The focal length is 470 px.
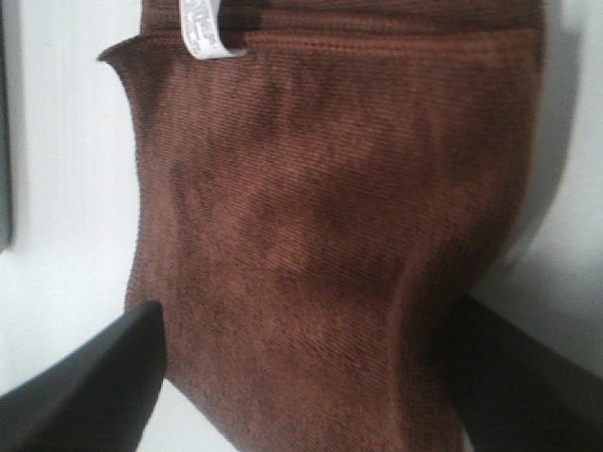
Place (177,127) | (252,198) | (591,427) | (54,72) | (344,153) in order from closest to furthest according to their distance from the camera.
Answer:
(591,427) → (344,153) → (252,198) → (177,127) → (54,72)

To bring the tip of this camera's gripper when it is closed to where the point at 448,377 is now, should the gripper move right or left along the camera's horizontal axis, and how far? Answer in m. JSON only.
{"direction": "right", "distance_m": 0.036}

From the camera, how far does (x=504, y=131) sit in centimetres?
9.0

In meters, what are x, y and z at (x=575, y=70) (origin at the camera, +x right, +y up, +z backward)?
(0.048, 0.025, -0.084)

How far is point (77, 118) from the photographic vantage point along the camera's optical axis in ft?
0.745

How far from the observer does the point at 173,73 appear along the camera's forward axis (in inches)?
6.14

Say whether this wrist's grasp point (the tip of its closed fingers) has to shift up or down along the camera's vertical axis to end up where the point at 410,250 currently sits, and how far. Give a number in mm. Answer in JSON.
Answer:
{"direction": "up", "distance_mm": 22}

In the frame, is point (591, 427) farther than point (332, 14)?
No

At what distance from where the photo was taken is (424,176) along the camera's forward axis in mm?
100

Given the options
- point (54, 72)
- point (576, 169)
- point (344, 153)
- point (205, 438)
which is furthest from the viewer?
point (54, 72)

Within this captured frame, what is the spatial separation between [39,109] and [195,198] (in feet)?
0.518

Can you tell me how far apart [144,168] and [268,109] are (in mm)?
68

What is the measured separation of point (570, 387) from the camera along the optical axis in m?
0.076

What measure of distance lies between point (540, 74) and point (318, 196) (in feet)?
0.180

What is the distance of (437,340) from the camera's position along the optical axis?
0.353 feet

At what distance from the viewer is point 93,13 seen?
0.200 m

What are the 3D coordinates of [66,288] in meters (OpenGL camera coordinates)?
(-0.134, -0.045, -0.272)

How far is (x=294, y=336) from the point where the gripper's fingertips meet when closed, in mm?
14

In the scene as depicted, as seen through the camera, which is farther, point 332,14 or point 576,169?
point 332,14

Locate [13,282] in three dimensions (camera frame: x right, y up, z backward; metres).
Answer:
(-0.205, -0.051, -0.339)

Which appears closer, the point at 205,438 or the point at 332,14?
the point at 332,14

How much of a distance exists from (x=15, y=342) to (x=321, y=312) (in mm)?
332

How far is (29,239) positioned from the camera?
301 mm

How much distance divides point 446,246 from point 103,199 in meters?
0.175

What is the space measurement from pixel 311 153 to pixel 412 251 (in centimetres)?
3.5

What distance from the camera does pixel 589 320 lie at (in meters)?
0.089

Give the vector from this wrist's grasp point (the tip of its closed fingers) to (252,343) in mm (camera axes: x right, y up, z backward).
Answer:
(-16, -10, -26)
